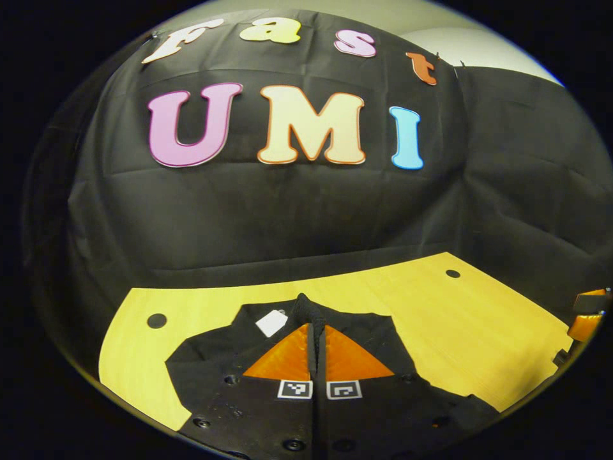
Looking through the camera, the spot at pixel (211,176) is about 0.498 metres away.
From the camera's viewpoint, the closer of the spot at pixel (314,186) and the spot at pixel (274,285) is the spot at pixel (274,285).
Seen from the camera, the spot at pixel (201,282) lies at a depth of 0.592 metres.
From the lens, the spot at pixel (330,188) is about 0.607 metres away.
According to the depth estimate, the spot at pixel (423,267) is 0.545 metres from the camera.
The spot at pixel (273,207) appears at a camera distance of 0.583 metres.
